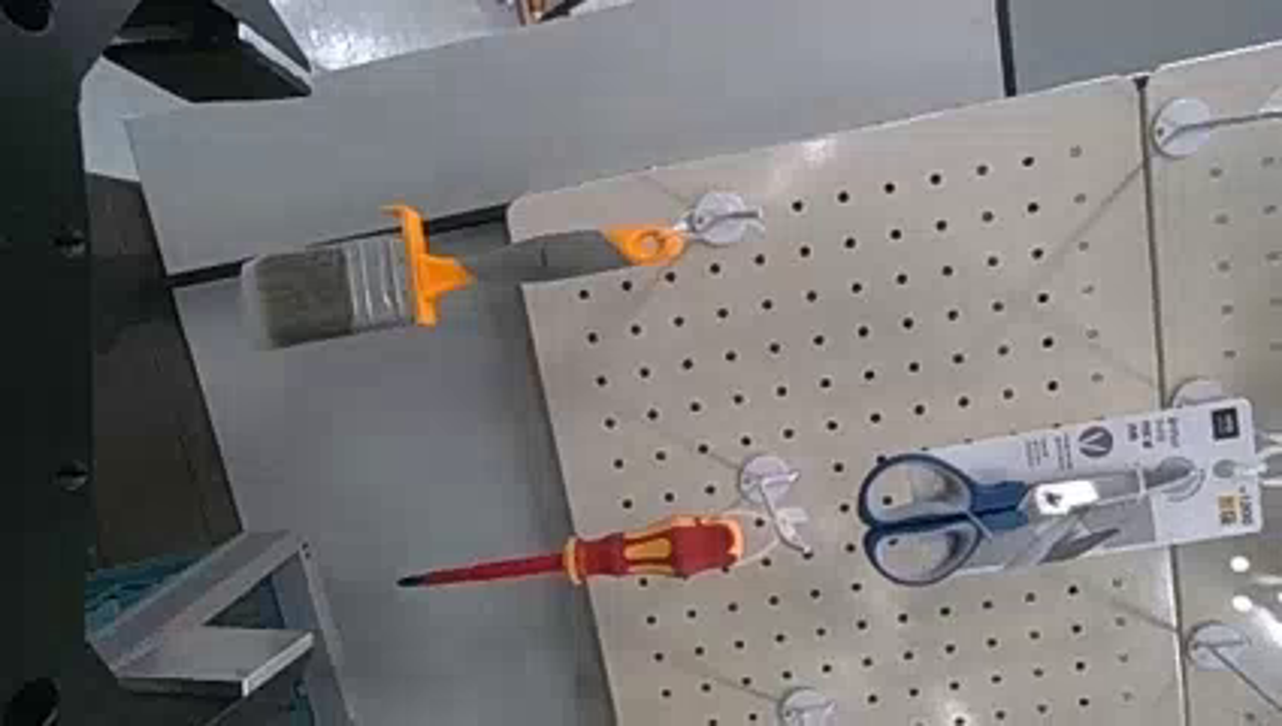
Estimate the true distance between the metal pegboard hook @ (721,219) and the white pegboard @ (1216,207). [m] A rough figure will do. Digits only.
0.31
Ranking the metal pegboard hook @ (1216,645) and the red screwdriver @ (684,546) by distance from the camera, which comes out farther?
metal pegboard hook
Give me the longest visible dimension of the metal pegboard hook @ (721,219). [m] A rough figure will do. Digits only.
0.05
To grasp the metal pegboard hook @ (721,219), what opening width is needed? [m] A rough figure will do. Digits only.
0.03
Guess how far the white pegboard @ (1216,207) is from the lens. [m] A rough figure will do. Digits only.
0.40
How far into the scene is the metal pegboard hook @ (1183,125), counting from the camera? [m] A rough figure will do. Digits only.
0.39
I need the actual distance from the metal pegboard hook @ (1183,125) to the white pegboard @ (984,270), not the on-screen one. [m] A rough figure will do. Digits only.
0.14
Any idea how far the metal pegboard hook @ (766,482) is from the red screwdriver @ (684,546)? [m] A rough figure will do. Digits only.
0.10
